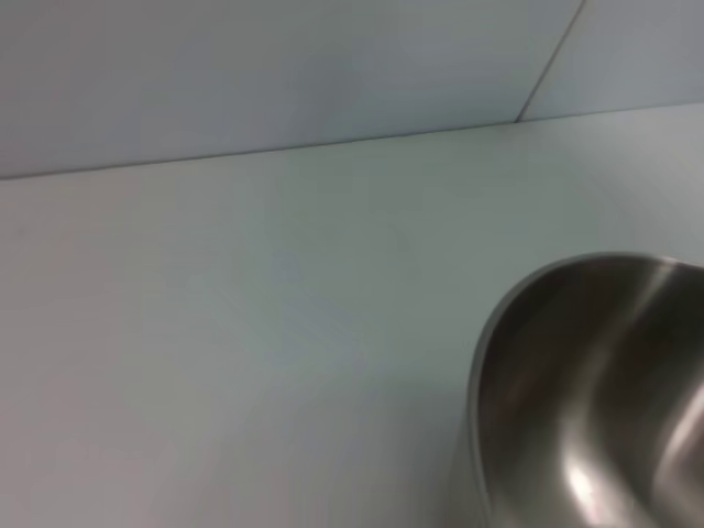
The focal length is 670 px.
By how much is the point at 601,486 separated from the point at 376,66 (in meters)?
0.256

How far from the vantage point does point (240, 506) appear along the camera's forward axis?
246 mm

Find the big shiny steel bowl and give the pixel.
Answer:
[595, 396]

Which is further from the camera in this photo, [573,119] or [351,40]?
[573,119]

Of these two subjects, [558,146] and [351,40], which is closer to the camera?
[351,40]

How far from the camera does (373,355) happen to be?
1.033 ft

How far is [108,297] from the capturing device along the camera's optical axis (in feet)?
0.970

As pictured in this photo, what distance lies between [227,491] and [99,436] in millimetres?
51

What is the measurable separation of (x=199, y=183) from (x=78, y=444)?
0.164 m

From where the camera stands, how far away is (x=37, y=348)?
26.9 centimetres

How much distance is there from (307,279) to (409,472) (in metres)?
0.109

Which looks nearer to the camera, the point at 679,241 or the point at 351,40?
the point at 351,40

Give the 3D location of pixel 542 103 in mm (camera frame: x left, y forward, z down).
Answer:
(-153, 521, -126)

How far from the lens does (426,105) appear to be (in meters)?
0.449

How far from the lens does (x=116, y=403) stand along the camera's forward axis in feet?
0.857

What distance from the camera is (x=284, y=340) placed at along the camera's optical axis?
0.306 metres

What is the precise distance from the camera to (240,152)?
1.298ft

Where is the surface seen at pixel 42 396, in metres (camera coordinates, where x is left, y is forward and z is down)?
(0.114, 0.255, 0.049)
